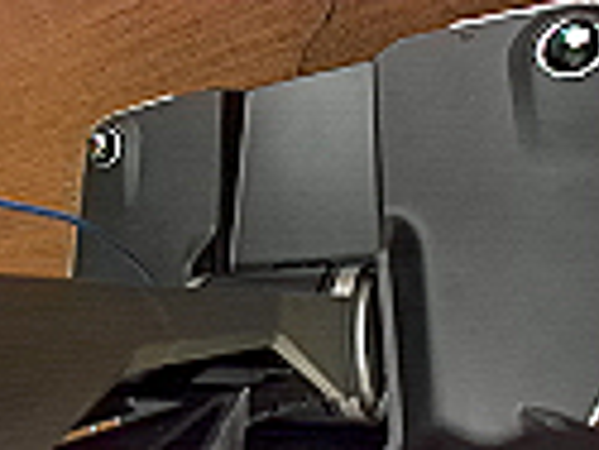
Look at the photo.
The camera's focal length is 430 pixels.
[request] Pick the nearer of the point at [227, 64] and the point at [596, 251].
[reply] Comparing how far the point at [227, 64] and the point at [596, 251] are from the camera, the nearer is the point at [596, 251].
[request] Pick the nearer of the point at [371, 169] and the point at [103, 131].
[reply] Comparing how far the point at [371, 169] and the point at [103, 131] are from the camera, the nearer is the point at [371, 169].
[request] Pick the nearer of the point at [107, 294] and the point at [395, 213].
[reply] Comparing how far the point at [107, 294] and the point at [395, 213] are from the camera, the nearer is the point at [107, 294].
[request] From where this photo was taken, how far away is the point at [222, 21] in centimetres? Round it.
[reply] The point at [222, 21] has a depth from the camera of 85 centimetres.
